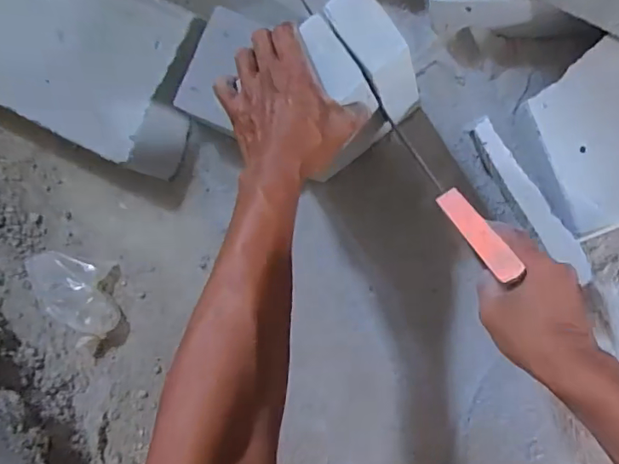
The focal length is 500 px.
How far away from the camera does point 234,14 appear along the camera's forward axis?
0.584 metres

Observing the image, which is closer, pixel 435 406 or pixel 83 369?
pixel 435 406

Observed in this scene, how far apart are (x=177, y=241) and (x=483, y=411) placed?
1.461 feet

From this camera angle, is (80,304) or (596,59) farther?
(80,304)

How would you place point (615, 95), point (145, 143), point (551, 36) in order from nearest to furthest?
point (615, 95)
point (551, 36)
point (145, 143)

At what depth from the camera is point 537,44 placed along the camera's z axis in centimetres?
55.9

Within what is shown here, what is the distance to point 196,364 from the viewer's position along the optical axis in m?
0.309

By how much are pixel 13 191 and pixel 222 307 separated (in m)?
0.557

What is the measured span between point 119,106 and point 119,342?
305mm

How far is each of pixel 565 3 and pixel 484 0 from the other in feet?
0.279

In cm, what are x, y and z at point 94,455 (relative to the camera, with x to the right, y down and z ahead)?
(-25.3, 26.8, 63.6)

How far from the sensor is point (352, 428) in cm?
61.8

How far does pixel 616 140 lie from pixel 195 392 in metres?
0.451

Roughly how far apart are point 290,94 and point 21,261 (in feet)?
1.682

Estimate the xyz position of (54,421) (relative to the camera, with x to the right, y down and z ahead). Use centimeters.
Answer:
(-29.1, 21.9, 62.0)

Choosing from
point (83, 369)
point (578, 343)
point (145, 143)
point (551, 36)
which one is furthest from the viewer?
point (83, 369)

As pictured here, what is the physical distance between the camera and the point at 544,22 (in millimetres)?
524

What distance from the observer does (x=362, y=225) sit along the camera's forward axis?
0.604 m

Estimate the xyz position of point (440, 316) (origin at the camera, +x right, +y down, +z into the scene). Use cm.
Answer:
(15.6, 9.9, 57.6)

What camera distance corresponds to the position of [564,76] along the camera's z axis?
0.487 metres

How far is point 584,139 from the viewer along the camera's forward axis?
480 millimetres

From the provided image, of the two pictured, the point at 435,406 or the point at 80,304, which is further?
the point at 80,304

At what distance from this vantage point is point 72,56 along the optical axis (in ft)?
2.137
